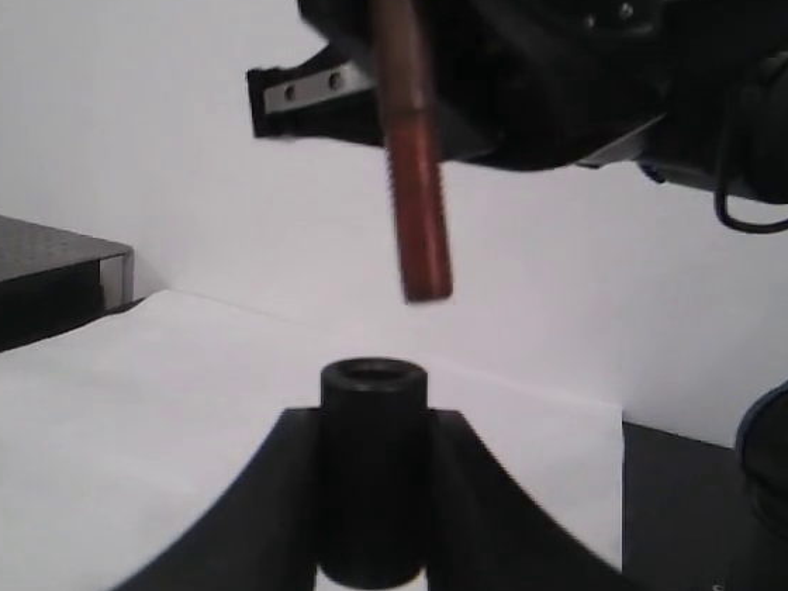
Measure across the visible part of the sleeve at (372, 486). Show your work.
Actual size: about 3.6 cm
Edge pixels: (372, 358), (372, 590)
Apparent size = 590 - 358 = 232 px
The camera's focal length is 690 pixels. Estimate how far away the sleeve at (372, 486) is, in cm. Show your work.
Depth = focal length * actual size / apparent size = 690 * 3.6 / 232 = 10.7 cm
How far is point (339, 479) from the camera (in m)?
0.107
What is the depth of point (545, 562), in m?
0.073
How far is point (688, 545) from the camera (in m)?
0.557
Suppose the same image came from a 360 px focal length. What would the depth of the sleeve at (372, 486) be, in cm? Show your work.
Depth = focal length * actual size / apparent size = 360 * 3.6 / 232 = 5.6 cm
